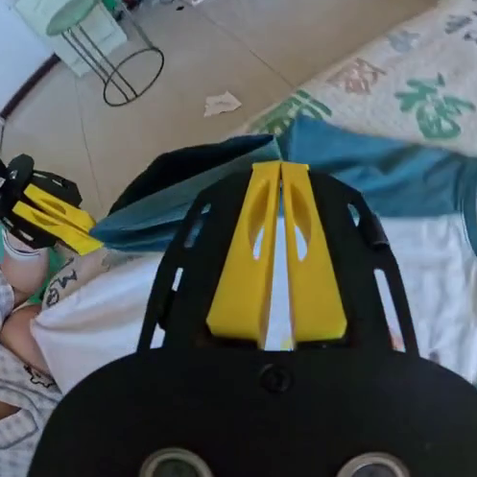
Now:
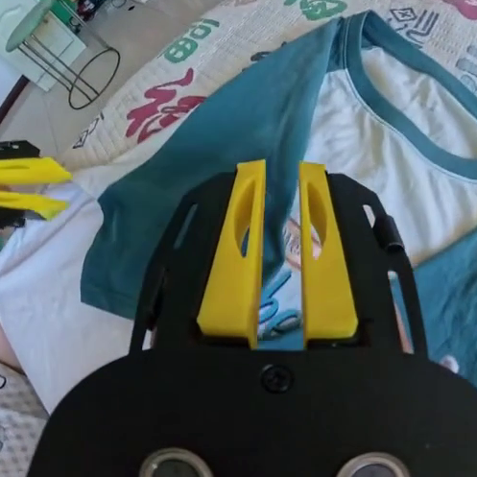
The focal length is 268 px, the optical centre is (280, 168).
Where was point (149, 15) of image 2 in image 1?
[198, 21]
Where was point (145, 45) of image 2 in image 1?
[191, 54]
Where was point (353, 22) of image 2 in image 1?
[474, 165]
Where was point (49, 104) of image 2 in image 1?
[81, 91]
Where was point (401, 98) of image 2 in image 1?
out of view
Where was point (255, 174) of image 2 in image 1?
moved
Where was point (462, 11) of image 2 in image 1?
out of view
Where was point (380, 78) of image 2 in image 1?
out of view
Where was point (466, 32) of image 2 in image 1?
out of view
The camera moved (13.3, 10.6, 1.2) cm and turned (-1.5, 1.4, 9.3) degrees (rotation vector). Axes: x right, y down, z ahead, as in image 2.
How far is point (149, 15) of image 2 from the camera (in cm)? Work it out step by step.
In image 1: (198, 21)
Lens distortion: too large to triangulate
Estimated depth ≈ 128.5 cm
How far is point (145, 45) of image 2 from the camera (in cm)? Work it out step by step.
In image 1: (191, 54)
Lens distortion: too large to triangulate
Estimated depth ≈ 117.2 cm
